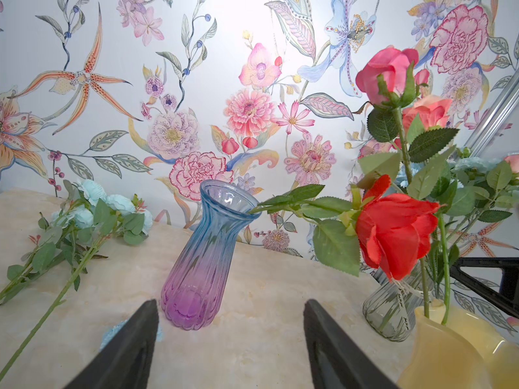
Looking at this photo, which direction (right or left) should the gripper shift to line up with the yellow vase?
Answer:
Right.
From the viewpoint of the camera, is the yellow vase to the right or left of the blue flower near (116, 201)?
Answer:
Right.
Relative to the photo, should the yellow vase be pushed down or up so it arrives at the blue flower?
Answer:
Up.
